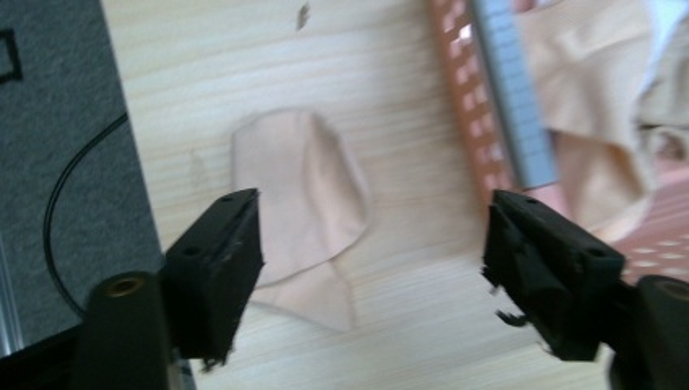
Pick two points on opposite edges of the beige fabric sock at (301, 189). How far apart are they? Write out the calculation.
Physical span ≈ 11.2 cm
Opposite edges: (301, 111), (301, 316)
Apparent span = 316 − 111 = 205 px
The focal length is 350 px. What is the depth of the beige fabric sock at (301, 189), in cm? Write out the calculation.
Distance = focal length × physical span ÷ apparent span = 350 × 11.2 ÷ 205 = 19.1 cm
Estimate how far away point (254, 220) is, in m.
0.095
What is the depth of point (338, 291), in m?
0.200
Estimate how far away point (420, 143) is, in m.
0.213
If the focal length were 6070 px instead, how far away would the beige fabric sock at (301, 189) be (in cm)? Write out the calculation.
Distance = focal length × physical span ÷ apparent span = 6070 × 11.2 ÷ 205 = 331.6 cm
